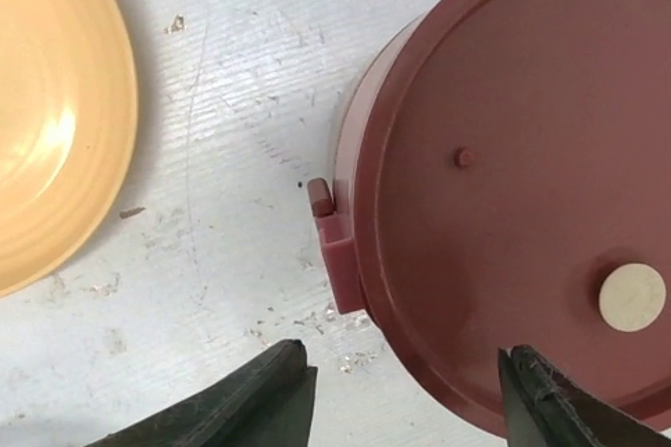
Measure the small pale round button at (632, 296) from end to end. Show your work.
True size ~ 2.0 cm
Edges: (632, 264), (632, 331)
Apparent size = 331 - 264 = 67 px
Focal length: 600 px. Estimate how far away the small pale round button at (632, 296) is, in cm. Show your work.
Depth = focal length * true size / apparent size = 600 * 2.0 / 67 = 17.9 cm
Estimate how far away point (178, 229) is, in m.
0.305
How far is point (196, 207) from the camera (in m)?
0.304
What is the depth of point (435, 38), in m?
0.144
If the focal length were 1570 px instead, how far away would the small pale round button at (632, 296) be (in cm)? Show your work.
Depth = focal length * true size / apparent size = 1570 * 2.0 / 67 = 46.9 cm
